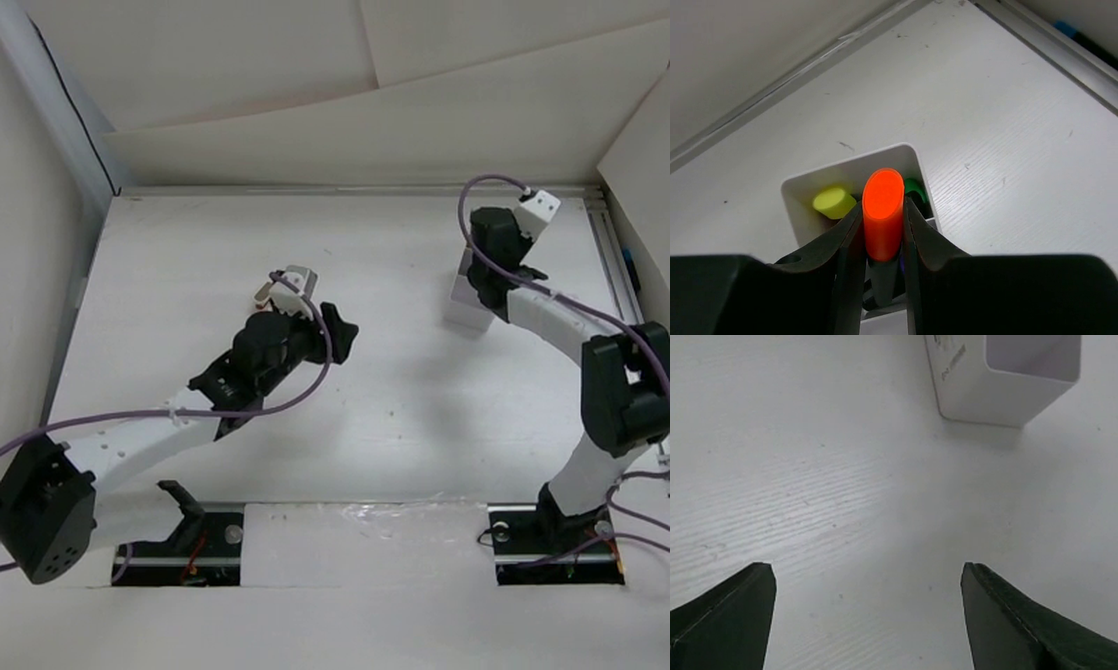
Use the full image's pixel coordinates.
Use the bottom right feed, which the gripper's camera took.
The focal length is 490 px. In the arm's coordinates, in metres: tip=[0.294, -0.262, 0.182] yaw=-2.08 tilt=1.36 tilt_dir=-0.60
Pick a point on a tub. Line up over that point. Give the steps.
Tub: pixel (1000, 351)
Spot straight below the gripper: (773, 663)
Error right in the picture ~ 0.155 m
Error up in the picture ~ 0.253 m
Picture right, in the arm's axes = (cos(yaw), sin(yaw)) = (cos(-2.08), sin(-2.08)) = (-0.487, -0.873)
Picture up, in the arm's axes = (-sin(yaw), cos(yaw)) = (0.873, -0.487)
Move = error right * picture right + error up * picture up = 0.155 * (-0.487, -0.873) + 0.253 * (0.873, -0.487) = (0.145, -0.259) m
New position = tip + move = (0.294, -0.262) + (0.145, -0.259) = (0.439, -0.521) m
Length of the move = sqrt(0.145**2 + (-0.259)**2) = 0.297 m
Lined up before moving (within 0.02 m)? 0.297 >= 0.02, so no
